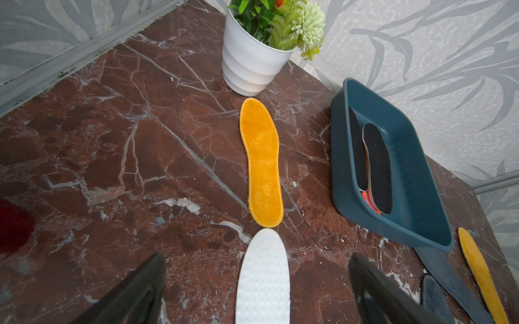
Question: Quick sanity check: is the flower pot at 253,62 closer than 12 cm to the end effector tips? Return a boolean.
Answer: False

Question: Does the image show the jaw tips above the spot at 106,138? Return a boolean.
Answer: False

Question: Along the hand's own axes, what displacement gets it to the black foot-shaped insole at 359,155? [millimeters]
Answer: Right: 225 mm, then down: 85 mm, then forward: 302 mm

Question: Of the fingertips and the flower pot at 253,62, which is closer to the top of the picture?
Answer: The flower pot at 253,62

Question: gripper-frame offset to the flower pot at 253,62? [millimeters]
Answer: Left: 9 mm, then up: 89 mm, then forward: 272 mm

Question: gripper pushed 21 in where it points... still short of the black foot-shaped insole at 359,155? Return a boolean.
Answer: False

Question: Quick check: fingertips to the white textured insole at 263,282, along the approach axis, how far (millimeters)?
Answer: 79 mm

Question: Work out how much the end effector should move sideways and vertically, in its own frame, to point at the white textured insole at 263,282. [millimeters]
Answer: Right: 7 mm, then down: 147 mm

